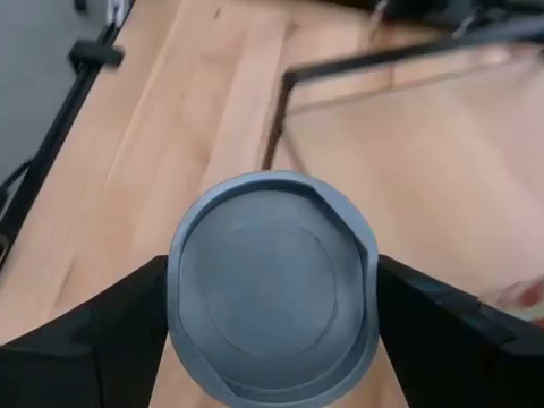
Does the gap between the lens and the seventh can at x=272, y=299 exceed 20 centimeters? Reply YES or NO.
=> NO
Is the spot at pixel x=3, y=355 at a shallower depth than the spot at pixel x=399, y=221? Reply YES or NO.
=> YES
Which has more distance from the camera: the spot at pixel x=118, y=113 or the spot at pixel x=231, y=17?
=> the spot at pixel x=231, y=17
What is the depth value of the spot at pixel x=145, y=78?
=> 40.5 centimeters
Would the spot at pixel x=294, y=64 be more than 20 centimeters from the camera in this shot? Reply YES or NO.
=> YES
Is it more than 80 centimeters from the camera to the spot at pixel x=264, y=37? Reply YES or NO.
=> NO
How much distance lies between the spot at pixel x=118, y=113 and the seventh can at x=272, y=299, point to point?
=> 33.8 centimeters
